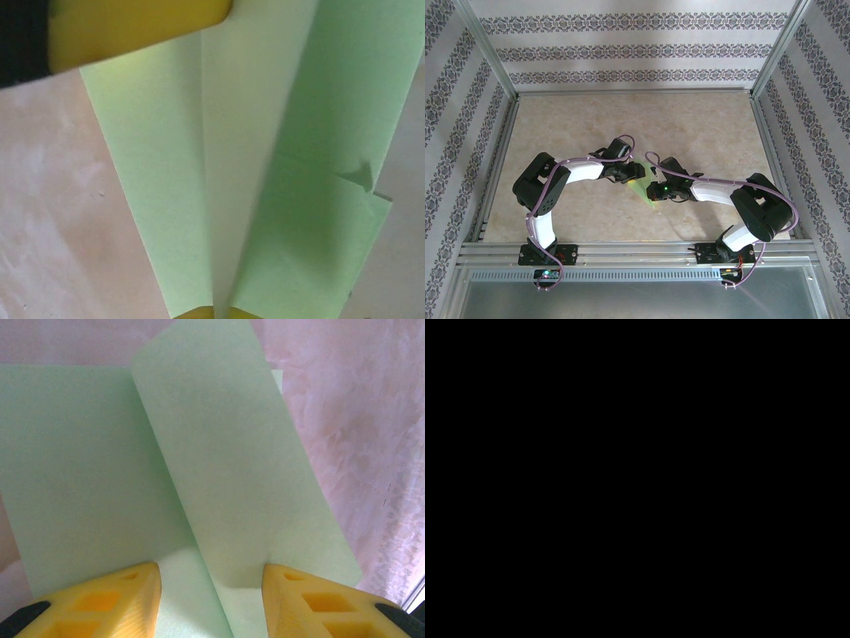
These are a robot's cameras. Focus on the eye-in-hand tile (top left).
Quick one: depth of the spot at (290,10)?
A) 0.335 meters
B) 0.171 meters
C) 0.087 meters

C

Give me the depth of the small crumpled nick at (360,176).
A) 0.082 meters
B) 0.043 meters

A

Looking at this photo, is the spot at (48,95) or the spot at (212,232) farther from where the picture was taken?
A) the spot at (48,95)
B) the spot at (212,232)

A

farther from camera: the spot at (24,134) or the spot at (190,77)?
A) the spot at (190,77)
B) the spot at (24,134)

B

Camera distance of the spot at (118,249)?
A) 0.122 meters
B) 0.237 meters
C) 0.063 meters

A

